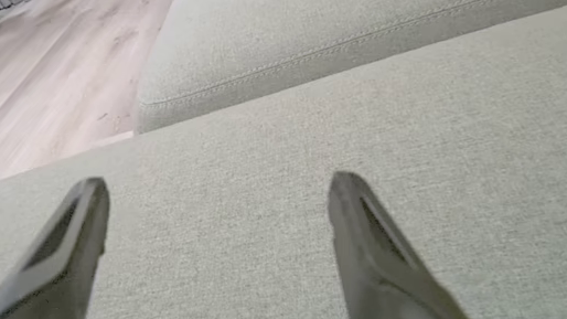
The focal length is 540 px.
From the camera, how far is the spot at pixel [20, 12]? -> 136.9 inches
The spot at pixel [487, 95] is how far from the camera? -> 13.9 inches
Looking at this photo, what's the depth of the spot at pixel [42, 43]? -> 101.8 inches
